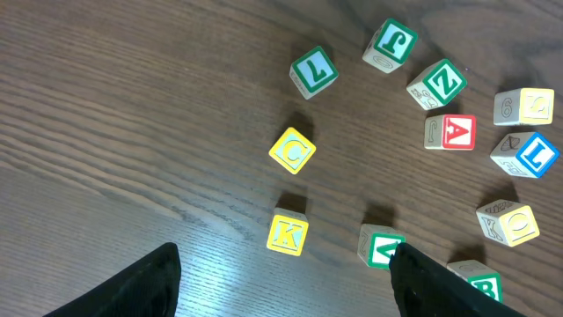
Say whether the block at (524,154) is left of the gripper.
no
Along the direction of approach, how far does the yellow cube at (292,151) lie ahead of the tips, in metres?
0.148
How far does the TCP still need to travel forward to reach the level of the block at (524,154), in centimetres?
15.4
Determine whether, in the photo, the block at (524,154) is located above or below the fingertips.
above
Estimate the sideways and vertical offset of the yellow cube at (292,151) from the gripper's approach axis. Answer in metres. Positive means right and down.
0.008, 0.028
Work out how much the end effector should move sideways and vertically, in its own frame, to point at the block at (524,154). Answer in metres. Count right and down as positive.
0.211, 0.033
